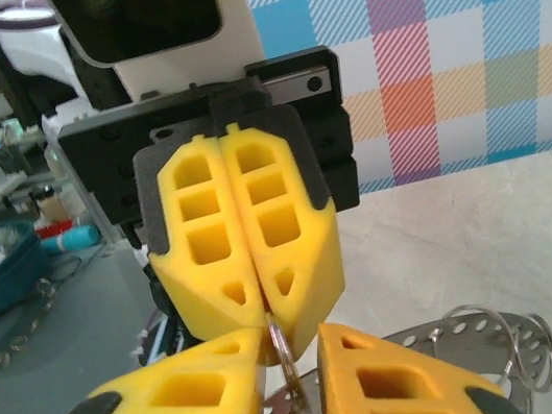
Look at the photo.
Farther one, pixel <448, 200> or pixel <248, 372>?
Pixel <448, 200>

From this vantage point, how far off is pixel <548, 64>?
661 mm

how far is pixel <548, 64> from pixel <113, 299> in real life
811 mm

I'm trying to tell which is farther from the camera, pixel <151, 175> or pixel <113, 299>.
Pixel <113, 299>

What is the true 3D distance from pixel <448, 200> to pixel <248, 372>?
632 mm

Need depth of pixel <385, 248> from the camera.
586 mm

